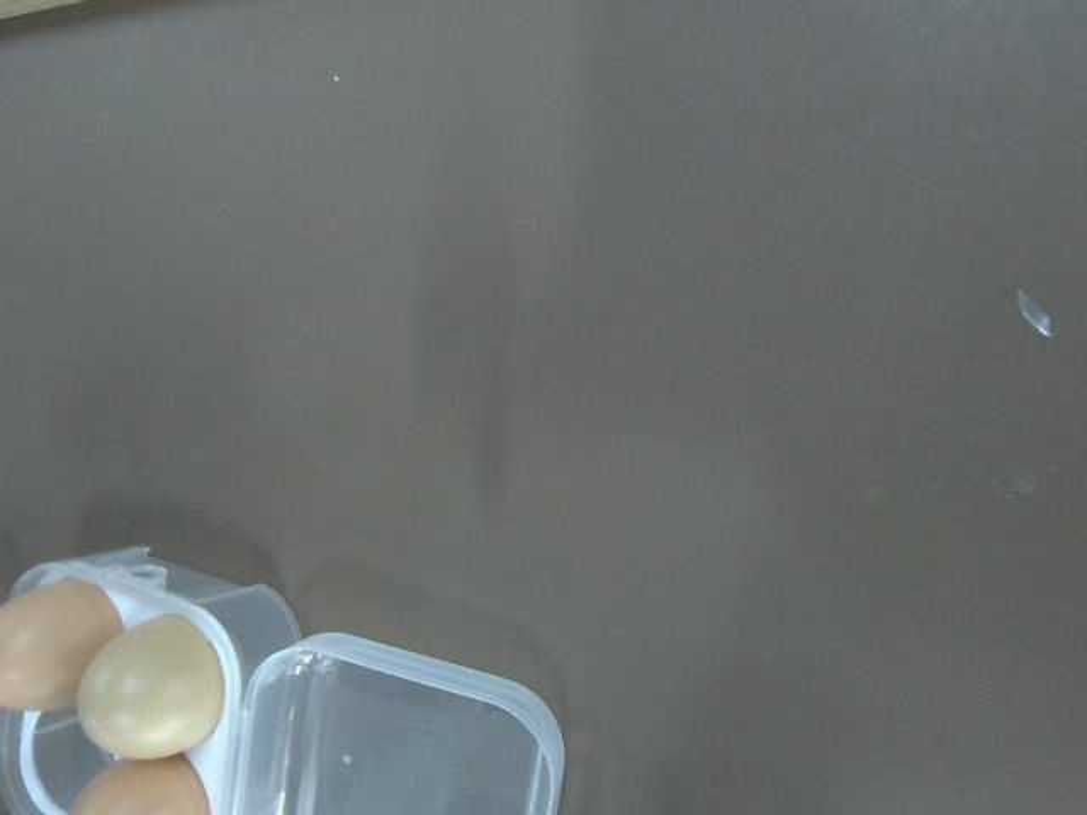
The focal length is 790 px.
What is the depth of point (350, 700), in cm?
27.1
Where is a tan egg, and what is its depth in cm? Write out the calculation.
Location: (148, 703)
Edges: (122, 635), (179, 751)
Size in the image = sqrt((179 - 122)**2 + (751 - 635)**2) = 129 px
Physical size ~ 4.0 cm
Distance = focal length * physical size / size in the image = 790 * 4.0 / 129 = 24.5 cm
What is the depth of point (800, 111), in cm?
21.2
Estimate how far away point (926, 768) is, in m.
0.211
